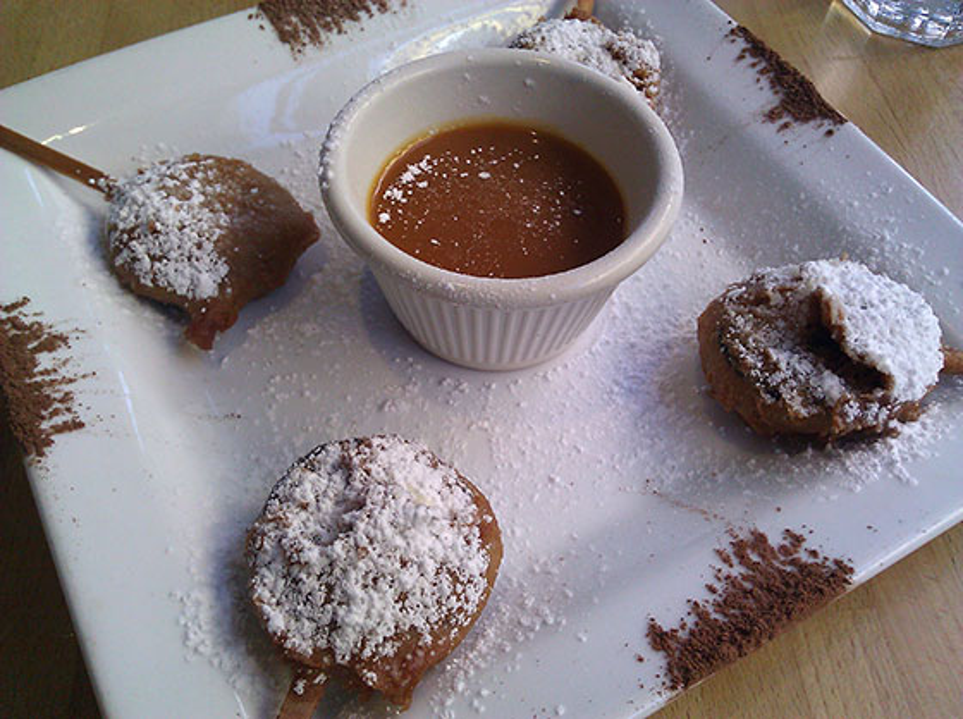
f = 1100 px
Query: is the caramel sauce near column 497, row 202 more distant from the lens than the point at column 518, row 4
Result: No.
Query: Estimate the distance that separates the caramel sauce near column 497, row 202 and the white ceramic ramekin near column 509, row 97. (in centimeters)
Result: Estimated: 2.9cm.
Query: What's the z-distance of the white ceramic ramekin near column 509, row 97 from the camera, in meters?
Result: Estimated at 0.245m.
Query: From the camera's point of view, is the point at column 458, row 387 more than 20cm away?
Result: Yes.
